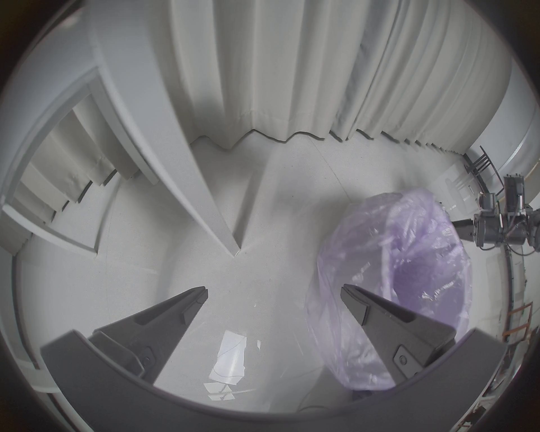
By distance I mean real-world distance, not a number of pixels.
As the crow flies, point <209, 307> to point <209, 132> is 0.532 m.
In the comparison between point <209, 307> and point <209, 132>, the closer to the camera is point <209, 307>.
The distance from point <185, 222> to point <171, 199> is 0.101 m.
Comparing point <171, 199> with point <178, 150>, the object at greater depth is point <171, 199>.
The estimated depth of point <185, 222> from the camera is 0.358 m.
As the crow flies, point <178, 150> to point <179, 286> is 0.335 m.
